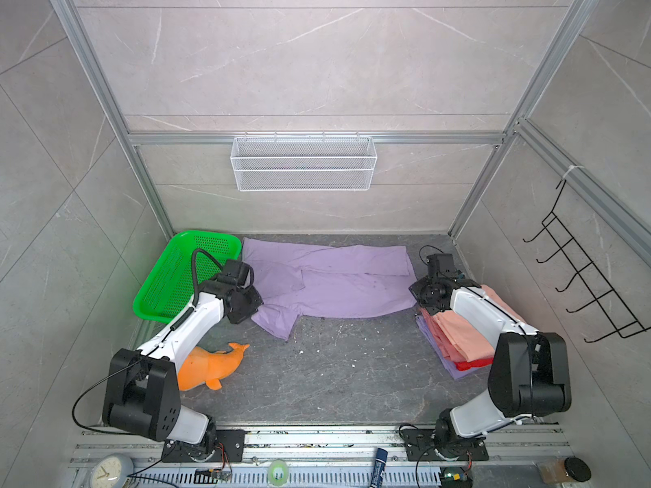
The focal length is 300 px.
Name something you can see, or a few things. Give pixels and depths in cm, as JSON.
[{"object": "lavender folded shirt in stack", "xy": [458, 376], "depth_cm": 85.8}, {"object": "white analog clock", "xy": [117, 471], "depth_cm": 68.1}, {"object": "black wire hook rack", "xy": [556, 226], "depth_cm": 75.9}]
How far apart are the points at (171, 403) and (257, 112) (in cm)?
79.0
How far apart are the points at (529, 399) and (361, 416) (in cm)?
44.6
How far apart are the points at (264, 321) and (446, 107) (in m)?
0.847
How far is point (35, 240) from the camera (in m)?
0.633
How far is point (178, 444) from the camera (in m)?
0.685
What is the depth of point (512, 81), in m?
0.824
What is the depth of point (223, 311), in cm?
61.5
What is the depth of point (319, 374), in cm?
86.9
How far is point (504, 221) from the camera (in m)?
0.989
